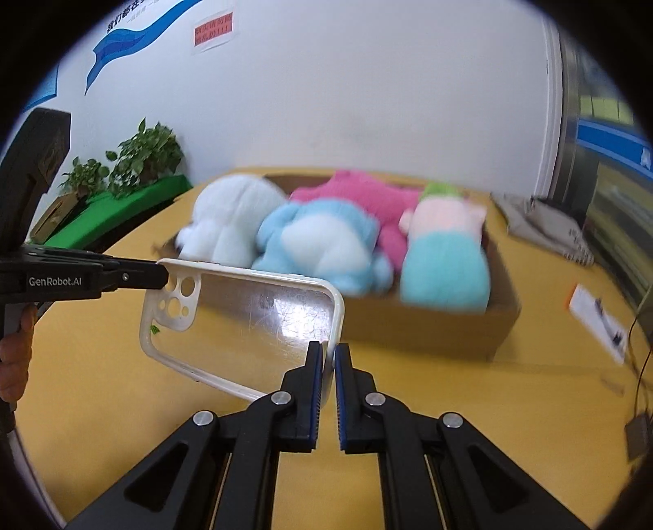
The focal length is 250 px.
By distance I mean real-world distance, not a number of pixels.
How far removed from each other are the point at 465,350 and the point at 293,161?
37.46 inches

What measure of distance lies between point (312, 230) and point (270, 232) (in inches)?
2.54

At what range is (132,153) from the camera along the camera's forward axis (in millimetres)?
831

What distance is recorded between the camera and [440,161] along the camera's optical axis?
2.567 feet

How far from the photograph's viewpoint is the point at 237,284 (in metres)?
0.159

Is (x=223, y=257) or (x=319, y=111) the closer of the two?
(x=223, y=257)

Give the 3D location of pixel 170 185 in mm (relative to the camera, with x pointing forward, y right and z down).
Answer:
(1027, -797, -484)

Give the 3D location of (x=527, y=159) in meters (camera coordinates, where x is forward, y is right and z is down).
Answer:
(0.644, 0.757, -0.462)

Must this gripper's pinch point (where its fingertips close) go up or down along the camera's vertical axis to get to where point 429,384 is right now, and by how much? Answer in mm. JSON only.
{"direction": "down", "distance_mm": 69}

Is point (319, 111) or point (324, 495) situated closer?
point (324, 495)

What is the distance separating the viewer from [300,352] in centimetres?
13.8

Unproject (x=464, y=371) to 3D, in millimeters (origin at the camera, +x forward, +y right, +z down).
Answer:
(234, 150, 99)

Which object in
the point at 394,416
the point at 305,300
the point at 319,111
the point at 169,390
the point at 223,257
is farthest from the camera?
the point at 319,111

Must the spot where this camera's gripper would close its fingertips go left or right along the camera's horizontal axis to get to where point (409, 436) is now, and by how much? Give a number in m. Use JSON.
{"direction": "right", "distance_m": 0.021}

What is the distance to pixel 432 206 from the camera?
10.38 inches

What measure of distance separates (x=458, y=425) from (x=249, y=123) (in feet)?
3.739

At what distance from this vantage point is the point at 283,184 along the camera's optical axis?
0.532 metres

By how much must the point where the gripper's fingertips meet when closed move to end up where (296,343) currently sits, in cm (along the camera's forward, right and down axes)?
(1.1, -1.9, -0.1)

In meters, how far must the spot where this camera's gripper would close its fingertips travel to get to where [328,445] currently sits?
0.119

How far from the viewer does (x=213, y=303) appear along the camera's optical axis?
6.21 inches

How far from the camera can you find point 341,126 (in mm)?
809

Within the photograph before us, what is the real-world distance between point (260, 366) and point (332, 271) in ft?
0.454

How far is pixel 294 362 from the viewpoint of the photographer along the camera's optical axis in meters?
0.136

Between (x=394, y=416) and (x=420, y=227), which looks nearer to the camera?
(x=394, y=416)

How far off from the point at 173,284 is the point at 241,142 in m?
1.019

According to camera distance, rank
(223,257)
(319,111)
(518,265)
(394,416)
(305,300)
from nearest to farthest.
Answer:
(394,416) < (305,300) < (223,257) < (518,265) < (319,111)

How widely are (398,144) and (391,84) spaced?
23.5 cm
